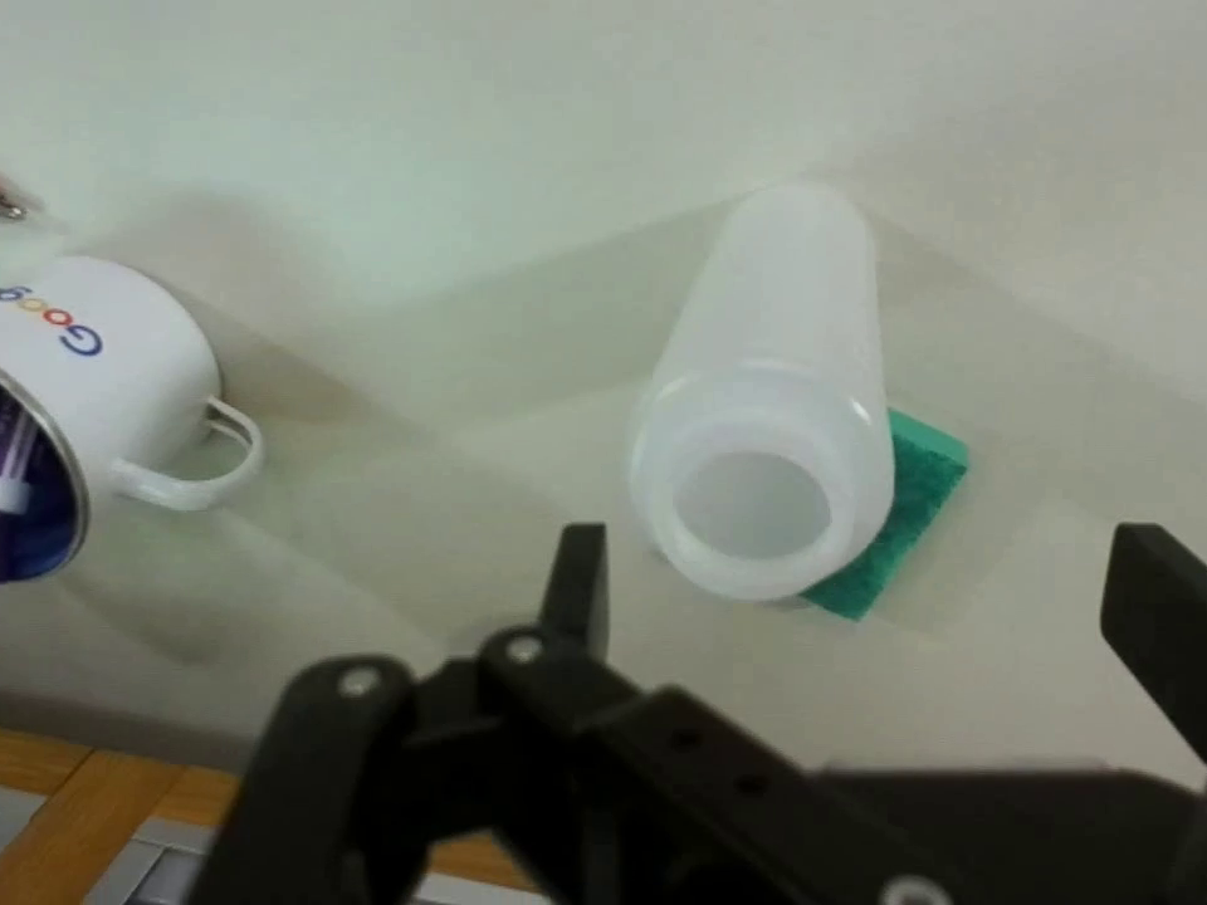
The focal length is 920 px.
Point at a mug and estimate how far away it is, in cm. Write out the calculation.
Position in the image: (83, 343)
Edge pixels: (1, 287), (85, 537)
Apparent size = sqrt((85 - 1)**2 + (537 - 287)**2) = 264 px
Actual size ~ 9.0 cm
Depth = focal length * actual size / apparent size = 920 * 9.0 / 264 = 31.4 cm
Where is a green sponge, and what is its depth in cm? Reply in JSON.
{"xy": [932, 454], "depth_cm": 33.0}
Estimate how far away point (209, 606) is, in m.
0.45
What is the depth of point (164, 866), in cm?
35.0
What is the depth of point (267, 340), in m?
0.36
